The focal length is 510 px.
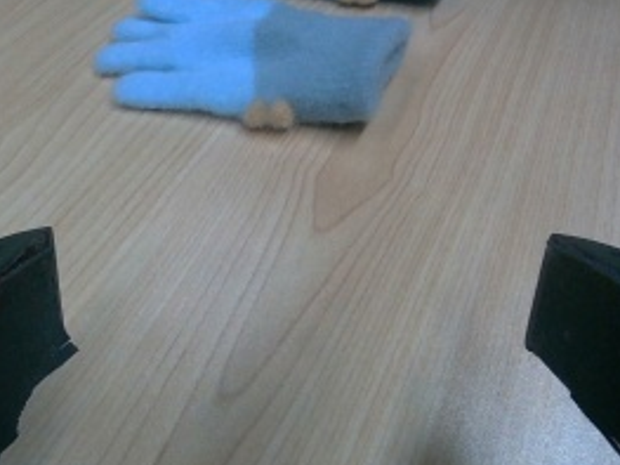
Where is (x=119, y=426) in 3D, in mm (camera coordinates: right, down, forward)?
(-46, 47, 118)

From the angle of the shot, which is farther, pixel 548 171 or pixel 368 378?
pixel 548 171

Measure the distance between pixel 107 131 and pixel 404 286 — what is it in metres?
0.125

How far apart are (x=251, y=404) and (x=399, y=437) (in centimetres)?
3.5

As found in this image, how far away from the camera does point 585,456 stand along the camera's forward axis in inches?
4.66

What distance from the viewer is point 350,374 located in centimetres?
12.9

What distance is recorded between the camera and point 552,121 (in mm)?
193

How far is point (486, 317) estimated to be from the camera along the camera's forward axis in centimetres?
14.0

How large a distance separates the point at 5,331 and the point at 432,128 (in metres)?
0.158

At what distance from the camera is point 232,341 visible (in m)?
0.134

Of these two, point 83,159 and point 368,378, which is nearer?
point 368,378

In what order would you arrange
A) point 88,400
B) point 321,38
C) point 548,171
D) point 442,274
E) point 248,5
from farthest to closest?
point 248,5 > point 321,38 > point 548,171 > point 442,274 > point 88,400

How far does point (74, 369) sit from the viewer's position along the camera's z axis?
0.127 metres

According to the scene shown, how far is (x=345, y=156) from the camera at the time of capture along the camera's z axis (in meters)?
0.181

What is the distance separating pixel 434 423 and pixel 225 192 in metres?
0.094

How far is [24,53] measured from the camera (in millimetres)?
229

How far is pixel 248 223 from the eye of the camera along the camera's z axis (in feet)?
0.527

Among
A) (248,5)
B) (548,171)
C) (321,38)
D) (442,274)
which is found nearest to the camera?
(442,274)

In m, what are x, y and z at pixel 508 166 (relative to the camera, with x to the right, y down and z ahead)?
(0.064, -0.022, 0.178)

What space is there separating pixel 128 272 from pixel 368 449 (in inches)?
3.25

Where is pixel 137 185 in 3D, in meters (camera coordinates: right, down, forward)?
(-0.060, -0.016, 0.171)

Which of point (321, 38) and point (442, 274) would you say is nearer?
point (442, 274)

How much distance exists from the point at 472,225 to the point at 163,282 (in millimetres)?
94
